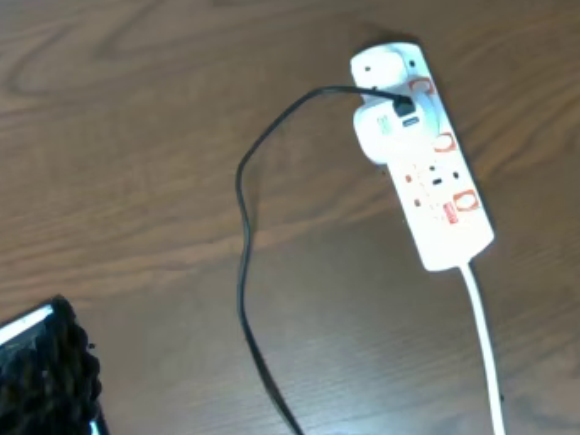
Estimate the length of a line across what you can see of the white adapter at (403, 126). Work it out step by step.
True span ~ 20.6 cm
Opposite edges: (371, 47), (459, 265)
Apparent span = sqrt((459 - 371)**2 + (265 - 47)**2) = 235 px
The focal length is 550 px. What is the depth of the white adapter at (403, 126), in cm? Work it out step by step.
Depth = focal length * true span / apparent span = 550 * 20.6 / 235 = 48.2 cm
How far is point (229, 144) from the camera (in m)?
0.531
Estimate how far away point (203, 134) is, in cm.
53.6
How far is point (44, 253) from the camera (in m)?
0.531
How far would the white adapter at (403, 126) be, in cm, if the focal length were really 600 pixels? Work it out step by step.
Depth = focal length * true span / apparent span = 600 * 20.6 / 235 = 52.6 cm
